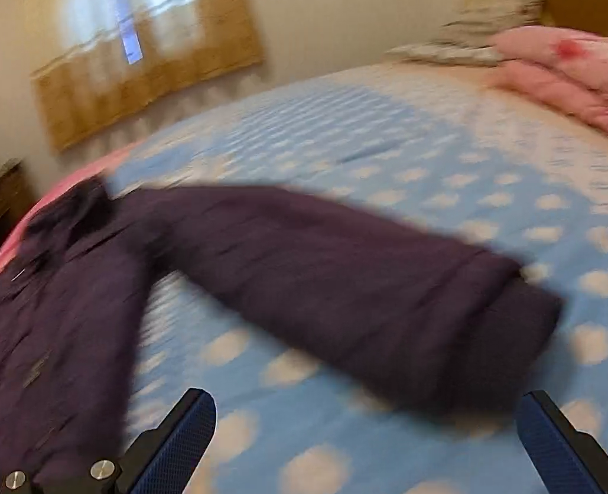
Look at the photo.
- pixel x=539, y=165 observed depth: 37.4 centimetres
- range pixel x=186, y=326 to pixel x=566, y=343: 28.0 centimetres
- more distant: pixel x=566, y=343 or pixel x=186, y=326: pixel x=186, y=326
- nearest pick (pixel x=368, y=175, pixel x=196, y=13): pixel x=368, y=175
